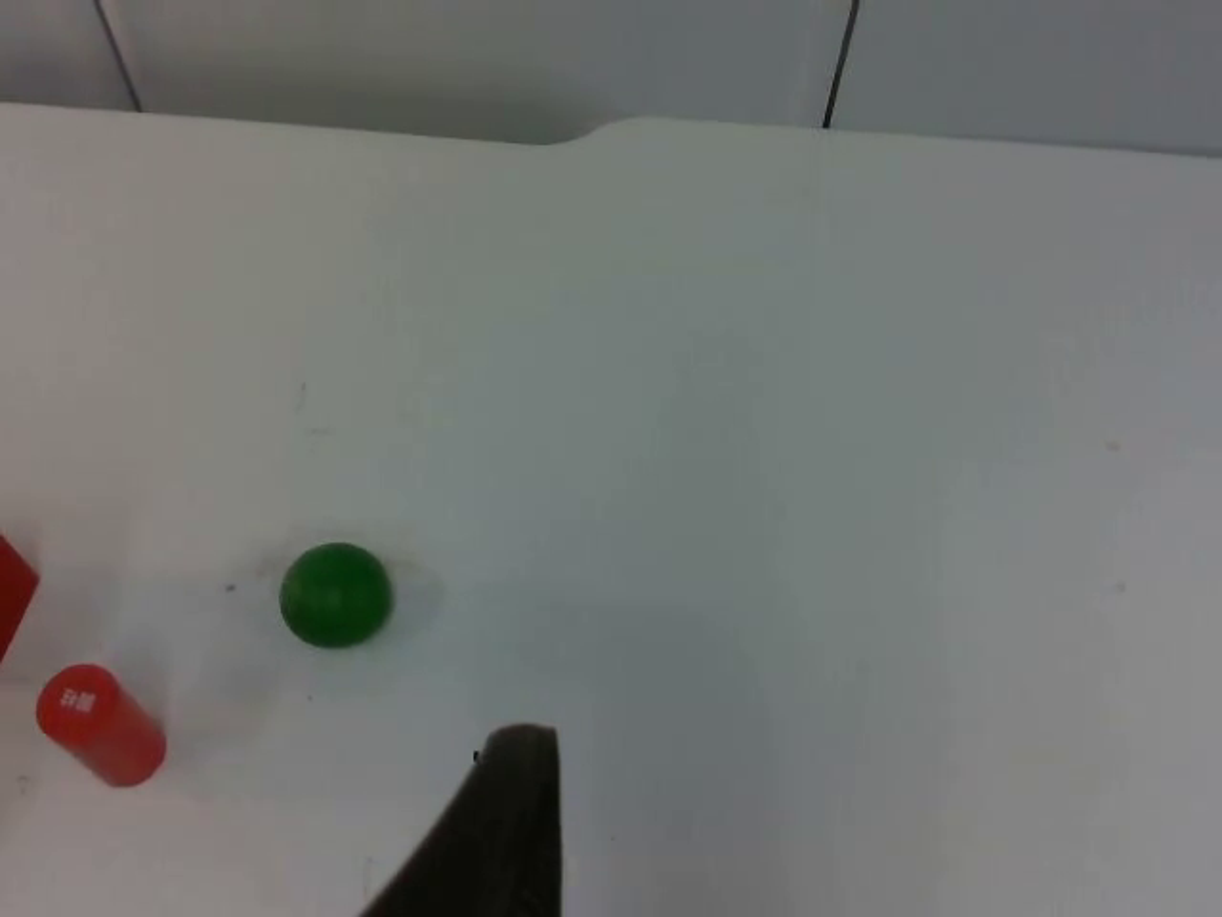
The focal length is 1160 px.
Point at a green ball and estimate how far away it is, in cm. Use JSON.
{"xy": [335, 595], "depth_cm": 46.3}
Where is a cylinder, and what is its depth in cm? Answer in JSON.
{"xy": [102, 723], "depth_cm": 41.0}
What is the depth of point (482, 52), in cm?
62.8
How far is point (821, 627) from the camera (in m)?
0.50
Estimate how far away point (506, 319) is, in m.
0.58
